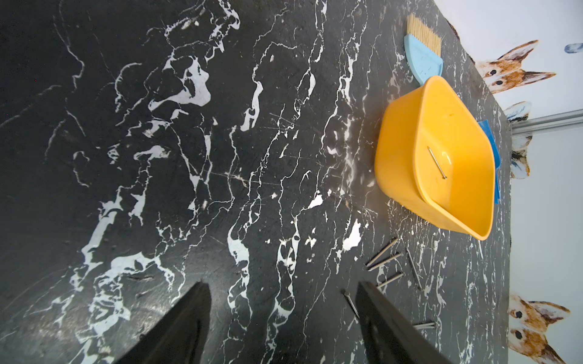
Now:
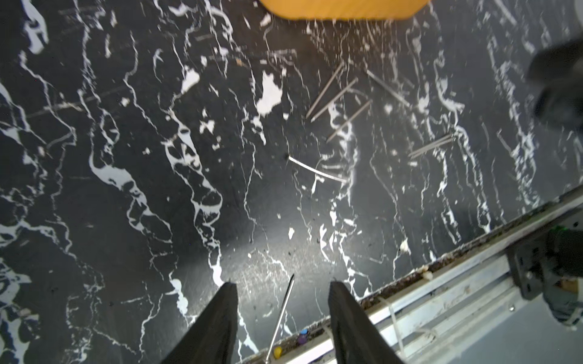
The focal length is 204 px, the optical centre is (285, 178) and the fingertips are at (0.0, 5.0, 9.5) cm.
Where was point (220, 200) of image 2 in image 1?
[292, 308]
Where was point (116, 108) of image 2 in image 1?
[266, 197]
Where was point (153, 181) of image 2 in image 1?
[260, 268]
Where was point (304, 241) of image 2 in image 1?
out of view
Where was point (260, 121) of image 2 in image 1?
[341, 255]
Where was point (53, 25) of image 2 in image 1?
[261, 119]
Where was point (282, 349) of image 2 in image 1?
out of view
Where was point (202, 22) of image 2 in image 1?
[340, 165]
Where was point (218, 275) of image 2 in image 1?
out of view
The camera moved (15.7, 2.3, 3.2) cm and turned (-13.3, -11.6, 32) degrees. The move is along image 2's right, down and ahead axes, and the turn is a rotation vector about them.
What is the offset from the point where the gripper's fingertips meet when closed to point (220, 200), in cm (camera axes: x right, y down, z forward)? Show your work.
Match in image 1: (292, 308)
Lens distortion: small
With the camera's turn undone = (292, 308) rotated by (13.3, 11.6, -32) degrees = (383, 224)
Parallax in x = 383 - 220 = 163 px
Pixels from centre = 383 - 285 = 98 px
Depth = (focal length * move right - pixels from centre * move ahead) / parallax = (204 * 15.7 - 98 * 3.2) / 163 = (3202.8 - 313.6) / 163 = 2889.2 / 163 = 17.7 cm
Right of the camera = (x - centre x) * depth / focal length = (220 - 285) * 17.7 / 204 = -5.6 cm
Down from the camera = (y - centre y) * depth / focal length = (200 - 178) * 17.7 / 204 = 1.9 cm
Offset = (right, down, depth) - fingertips = (-5.6, 1.9, 17.7) - (0.0, 5.0, 9.5) = (-5.6, -3.1, 8.2) cm
Is that point where the fingertips would close? no
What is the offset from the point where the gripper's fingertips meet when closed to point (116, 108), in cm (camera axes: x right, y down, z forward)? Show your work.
Match in image 1: (266, 197)
Lens distortion: small
With the camera's turn undone = (266, 197) rotated by (13.3, 11.6, -32) degrees = (306, 148)
Parallax in x = 306 - 116 = 190 px
Pixels from centre = 306 - 285 = 21 px
Depth = (focal length * move right - pixels from centre * move ahead) / parallax = (204 * 15.7 - 21 * 3.2) / 190 = (3202.8 - 67.2) / 190 = 3135.6 / 190 = 16.5 cm
Right of the camera: about -13.7 cm
Down from the camera: about -5.3 cm
Offset = (right, down, depth) - fingertips = (-13.7, -5.3, 16.5) - (0.0, 5.0, 9.5) = (-13.7, -10.3, 7.0) cm
Is that point where the fingertips would close? no
